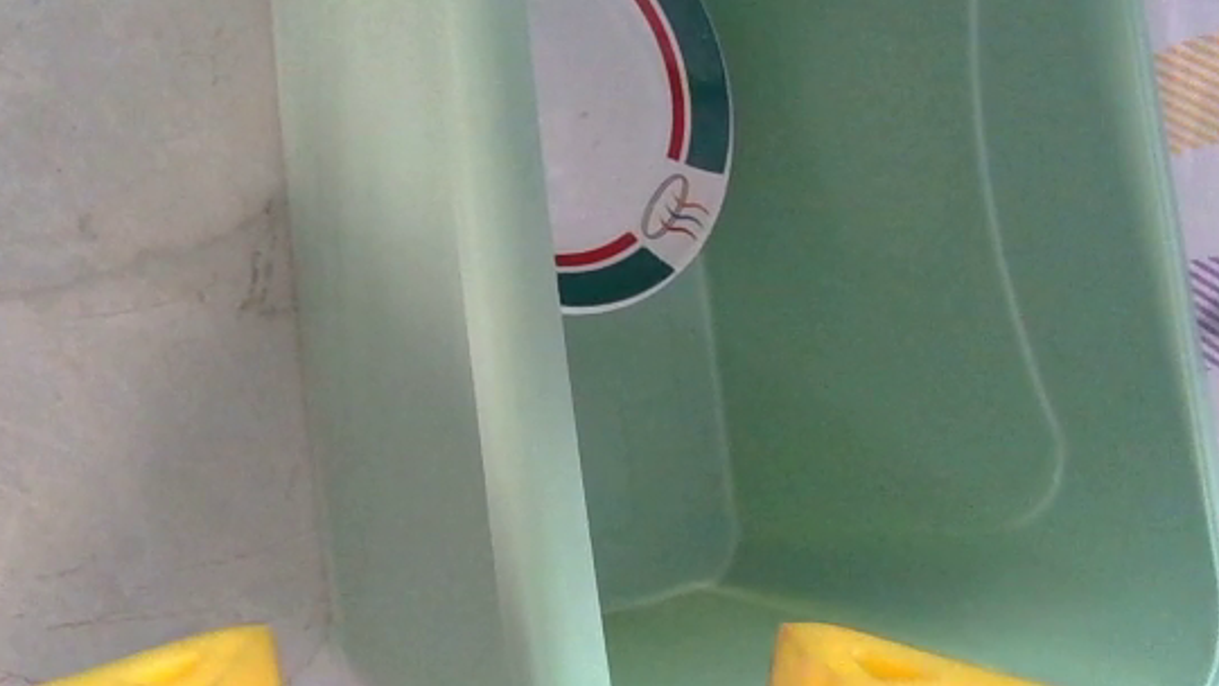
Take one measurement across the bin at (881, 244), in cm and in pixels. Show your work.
Real size ≈ 28.7 cm
Opposite edges: (305, 362), (1176, 254)
Apparent size = √((1176 - 305)² + (362 - 254)²) = 878 px
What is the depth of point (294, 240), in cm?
32.2
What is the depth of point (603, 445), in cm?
38.8
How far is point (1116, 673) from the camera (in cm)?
27.1
